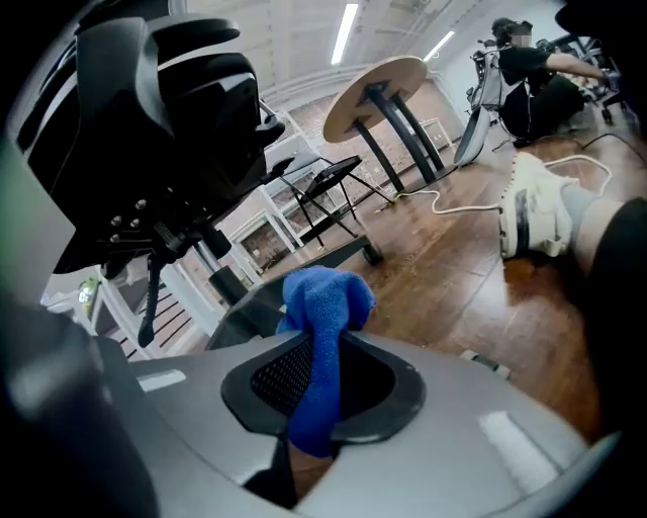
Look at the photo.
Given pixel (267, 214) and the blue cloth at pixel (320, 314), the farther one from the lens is pixel (267, 214).
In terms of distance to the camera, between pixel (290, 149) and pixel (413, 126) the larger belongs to pixel (290, 149).
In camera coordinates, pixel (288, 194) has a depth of 263 cm.
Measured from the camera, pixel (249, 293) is 27 cm away.
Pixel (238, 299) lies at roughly 26 cm from the camera.
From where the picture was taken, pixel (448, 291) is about 20 cm away.
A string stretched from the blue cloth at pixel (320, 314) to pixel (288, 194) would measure 285 cm.
